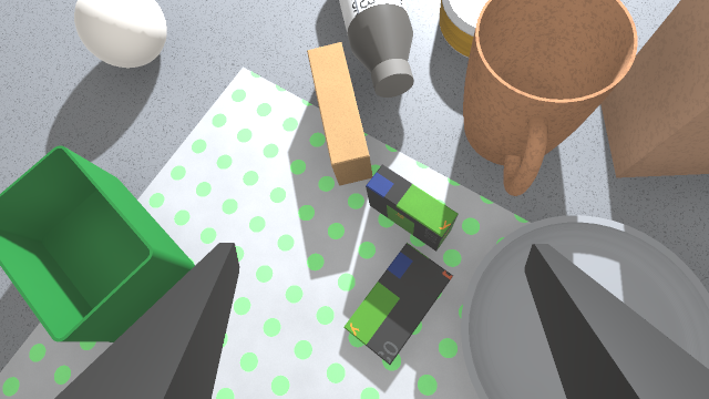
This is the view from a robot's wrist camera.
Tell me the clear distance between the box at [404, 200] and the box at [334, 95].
0.01 m
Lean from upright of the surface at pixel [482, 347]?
65 deg
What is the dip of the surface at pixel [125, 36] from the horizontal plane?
63 deg
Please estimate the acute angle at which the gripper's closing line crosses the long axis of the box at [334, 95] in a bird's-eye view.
78 deg
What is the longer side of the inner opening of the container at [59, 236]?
0.11 m
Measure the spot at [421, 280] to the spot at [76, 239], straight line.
0.26 m
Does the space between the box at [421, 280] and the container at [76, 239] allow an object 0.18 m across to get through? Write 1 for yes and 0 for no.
0
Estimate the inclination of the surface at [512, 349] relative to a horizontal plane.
0 deg
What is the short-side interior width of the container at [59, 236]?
0.07 m
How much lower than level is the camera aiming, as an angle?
71 deg
